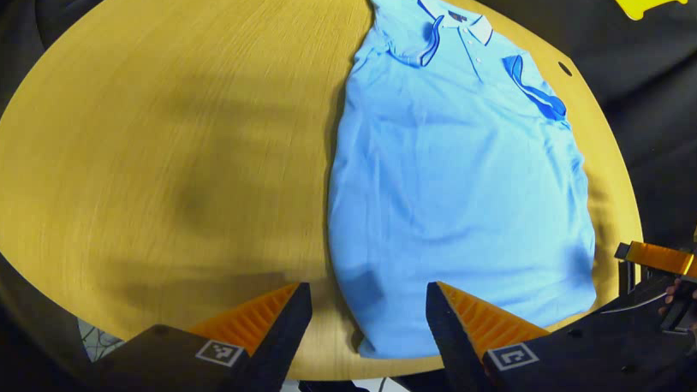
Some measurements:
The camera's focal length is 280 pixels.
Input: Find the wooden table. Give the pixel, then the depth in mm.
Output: x=169, y=109, 184 mm
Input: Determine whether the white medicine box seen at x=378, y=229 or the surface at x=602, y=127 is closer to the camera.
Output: I don't see any white medicine box in this image.
